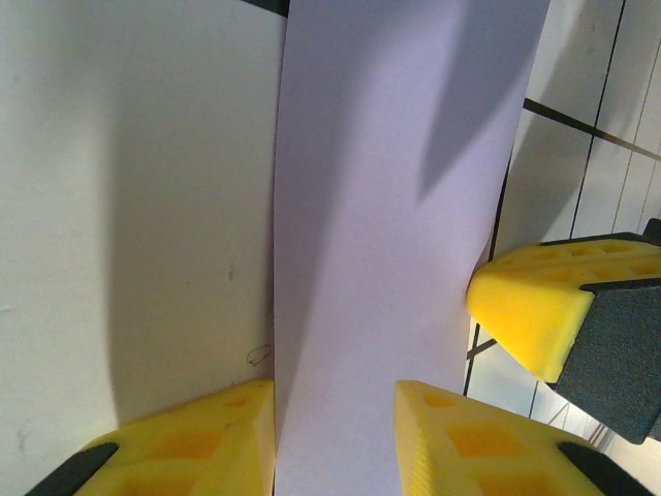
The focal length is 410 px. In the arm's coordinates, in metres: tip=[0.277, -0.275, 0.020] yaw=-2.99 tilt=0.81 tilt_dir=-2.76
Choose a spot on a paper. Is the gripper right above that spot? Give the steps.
Paper: pixel (403, 92)
Where the gripper would land: (303, 379)
Error right in the picture: about 0.034 m
Error up in the picture: about 0.068 m
Picture right, in the arm's axes = (cos(yaw), sin(yaw)) = (cos(-2.99), sin(-2.99)) = (-0.989, -0.151)
Picture up, in the arm's axes = (-sin(yaw), cos(yaw)) = (0.151, -0.989)
Move = error right * picture right + error up * picture up = 0.034 * (-0.989, -0.151) + 0.068 * (0.151, -0.989) = (-0.023, -0.072) m
Goal = tip + move = (0.277, -0.275) + (-0.023, -0.072) = (0.254, -0.347) m
Distance to move = sqrt((-0.023)^2 + (-0.072)^2) = 0.076 m
Lined up (within 0.02 m)? 0.076 >= 0.02, so no
